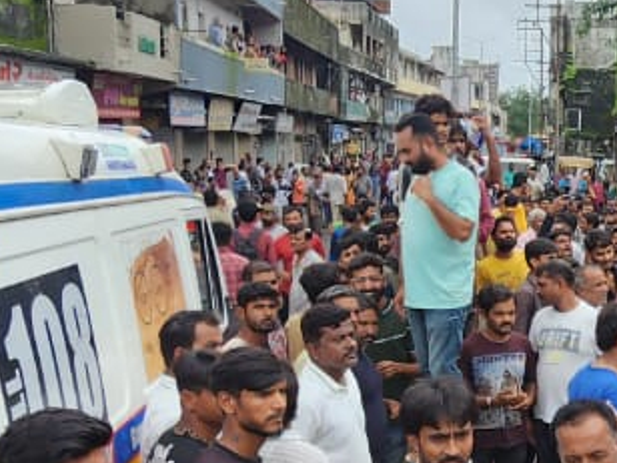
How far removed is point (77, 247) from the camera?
3.33m

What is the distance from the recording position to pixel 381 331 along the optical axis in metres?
6.11

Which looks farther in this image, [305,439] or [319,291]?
[319,291]

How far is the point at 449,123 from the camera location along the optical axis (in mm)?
6163

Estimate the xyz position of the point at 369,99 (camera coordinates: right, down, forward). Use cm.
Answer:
(343, -763, 5840)

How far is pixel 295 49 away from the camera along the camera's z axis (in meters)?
38.0

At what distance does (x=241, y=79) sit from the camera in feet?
83.7

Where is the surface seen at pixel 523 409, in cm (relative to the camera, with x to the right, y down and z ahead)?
(117, 98, 557)

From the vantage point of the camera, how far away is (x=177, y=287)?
479 cm

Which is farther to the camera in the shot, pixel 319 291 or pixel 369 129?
pixel 369 129

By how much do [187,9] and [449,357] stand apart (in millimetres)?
18863

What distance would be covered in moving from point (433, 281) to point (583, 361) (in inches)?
38.0

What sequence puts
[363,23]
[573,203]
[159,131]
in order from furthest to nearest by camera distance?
[363,23], [159,131], [573,203]

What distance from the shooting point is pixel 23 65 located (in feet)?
42.9

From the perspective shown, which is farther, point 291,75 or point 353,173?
point 291,75

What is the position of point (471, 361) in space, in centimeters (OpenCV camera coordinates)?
(88, 71, 551)

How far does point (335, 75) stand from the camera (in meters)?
45.9

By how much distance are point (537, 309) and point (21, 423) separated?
182 inches

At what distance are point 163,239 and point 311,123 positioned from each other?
37684mm

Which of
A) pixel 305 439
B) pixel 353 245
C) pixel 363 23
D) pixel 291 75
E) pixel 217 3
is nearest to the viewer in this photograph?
pixel 305 439

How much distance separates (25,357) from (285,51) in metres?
34.0

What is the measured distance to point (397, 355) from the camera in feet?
20.2

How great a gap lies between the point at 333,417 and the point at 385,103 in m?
66.2
